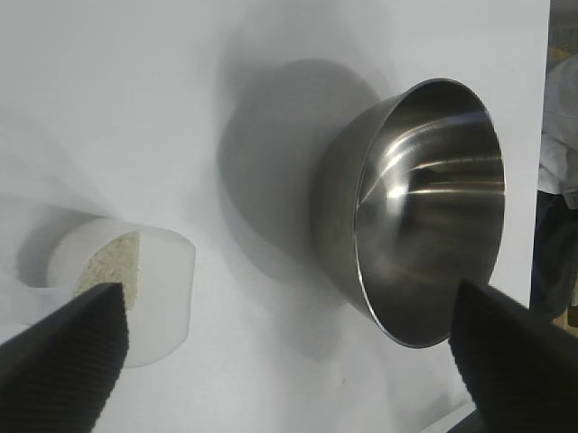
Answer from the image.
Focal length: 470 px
From the lens, point (177,185) is about thirty-three centimetres away.
Relative to the camera, point (9,265) sits at a depth of twenty-six centimetres.
Between point (188,52) and point (302,310), the distance is twenty-three centimetres.
Out of point (108,379) and point (188,52), closest to the camera is point (108,379).
Seen from the camera, point (236,214) lies at a depth of thirty-six centimetres.
The camera is separated from point (302,310) by forty centimetres.
